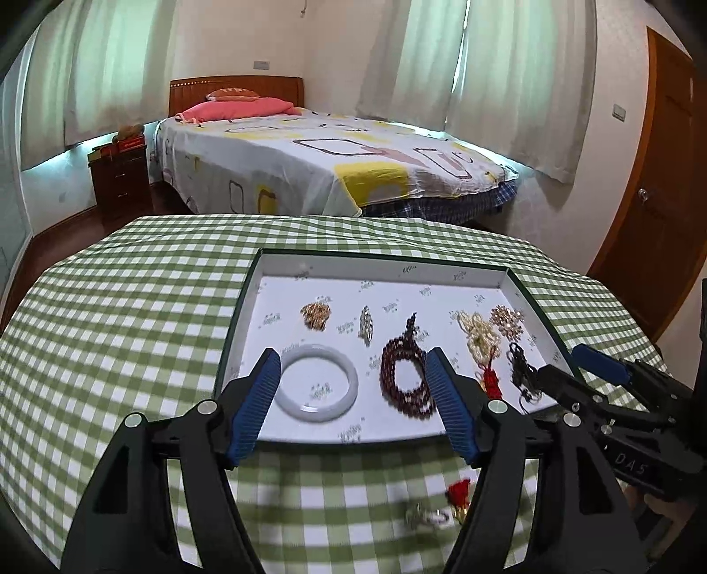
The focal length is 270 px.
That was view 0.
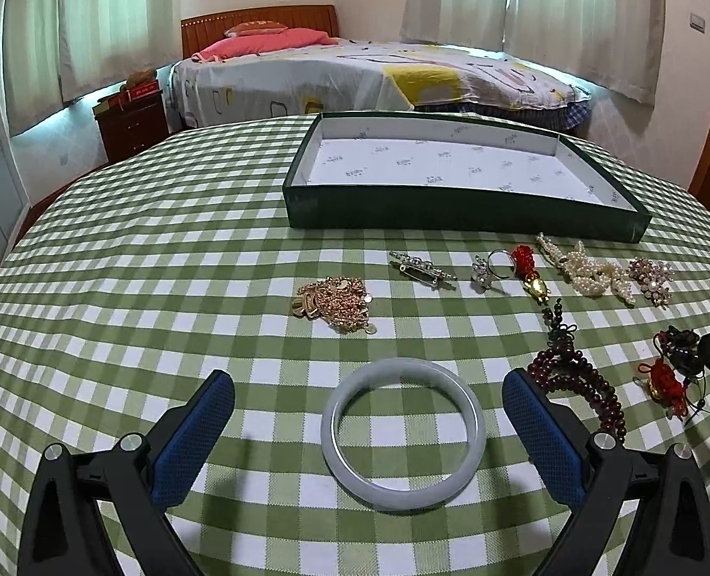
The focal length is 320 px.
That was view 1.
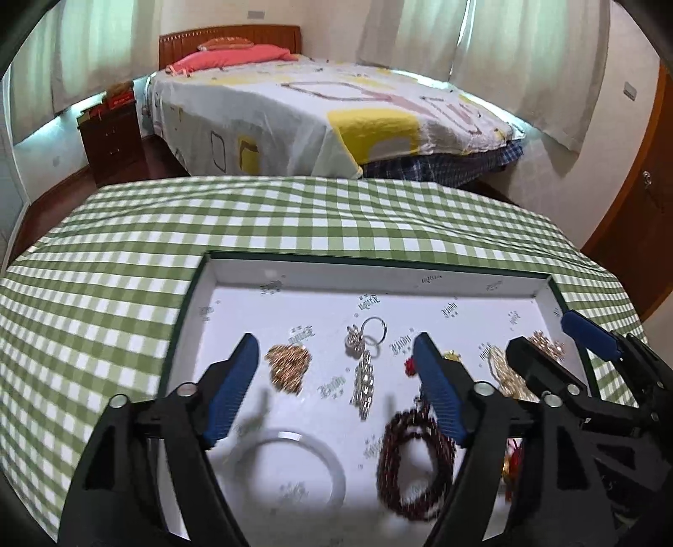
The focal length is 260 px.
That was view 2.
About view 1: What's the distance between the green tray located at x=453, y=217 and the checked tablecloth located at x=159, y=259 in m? Roughly 0.224 metres.
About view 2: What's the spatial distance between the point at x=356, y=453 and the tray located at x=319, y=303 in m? Roughly 0.112 metres.
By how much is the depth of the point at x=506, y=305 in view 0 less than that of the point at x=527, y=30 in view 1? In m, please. 0.812 metres.
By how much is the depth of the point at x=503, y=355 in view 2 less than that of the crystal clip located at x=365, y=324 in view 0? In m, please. 0.088 metres.
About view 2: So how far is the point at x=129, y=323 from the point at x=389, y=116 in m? Roughly 0.466 metres.
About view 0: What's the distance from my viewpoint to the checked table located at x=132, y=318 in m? Roughly 0.221 metres.
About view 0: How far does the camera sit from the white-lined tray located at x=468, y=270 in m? Roughly 0.336 metres.
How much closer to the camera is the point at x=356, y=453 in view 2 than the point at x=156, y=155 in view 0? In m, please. 1.349 metres.
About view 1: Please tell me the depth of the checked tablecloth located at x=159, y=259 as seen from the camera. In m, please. Roughly 0.216 metres.
